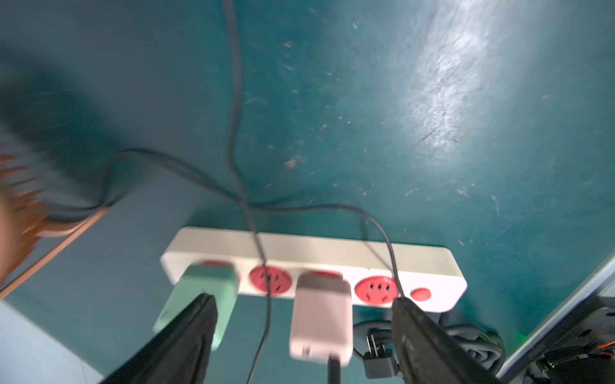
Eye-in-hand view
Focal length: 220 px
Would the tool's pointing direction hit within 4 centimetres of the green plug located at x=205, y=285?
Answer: No.
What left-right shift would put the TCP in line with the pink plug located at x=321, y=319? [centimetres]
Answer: right 1.2
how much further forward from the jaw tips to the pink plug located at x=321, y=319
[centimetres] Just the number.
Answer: 3.2
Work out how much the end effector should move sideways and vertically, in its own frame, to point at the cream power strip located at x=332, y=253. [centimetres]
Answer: right 2.3 and down 3.7
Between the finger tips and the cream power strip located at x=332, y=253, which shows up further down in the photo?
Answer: The finger tips.
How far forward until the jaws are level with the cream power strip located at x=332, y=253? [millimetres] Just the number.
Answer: 71
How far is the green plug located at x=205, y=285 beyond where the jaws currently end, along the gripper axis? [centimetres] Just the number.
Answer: 4.9
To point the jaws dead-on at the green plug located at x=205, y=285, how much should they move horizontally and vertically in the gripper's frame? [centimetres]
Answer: left 7.3 and down 4.5
